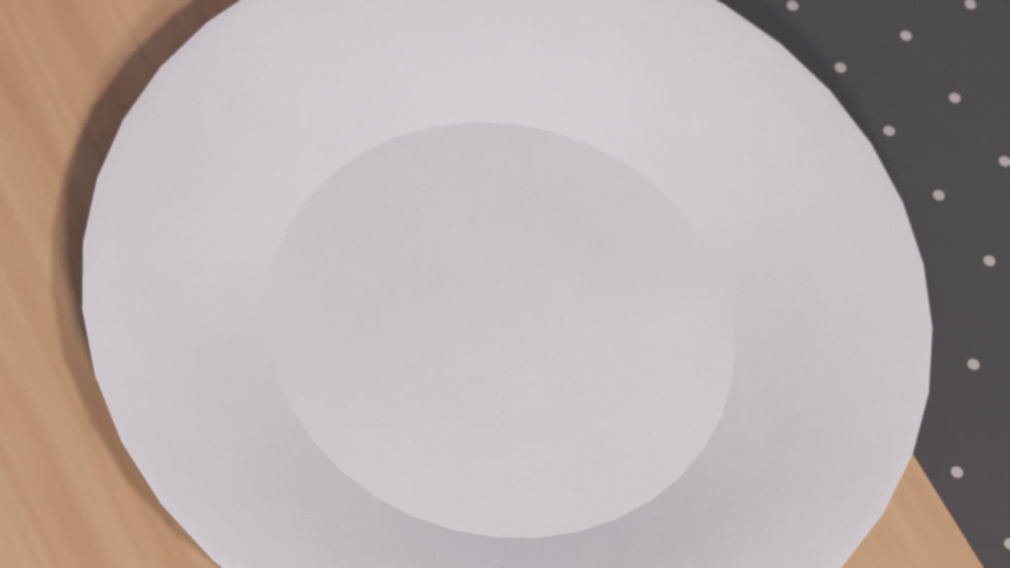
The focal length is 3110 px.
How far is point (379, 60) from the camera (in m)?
0.634
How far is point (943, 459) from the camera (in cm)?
62.1
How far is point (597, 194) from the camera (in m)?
0.634
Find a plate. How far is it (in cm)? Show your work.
Location: (504, 291)
Edges: (83, 284), (925, 284)
Span in pixels = 925 - 83 = 842 px
Actual span ≈ 16.6 cm
Distance = focal length * actual span / span in pixels = 3110 * 16.6 / 842 = 61.3 cm
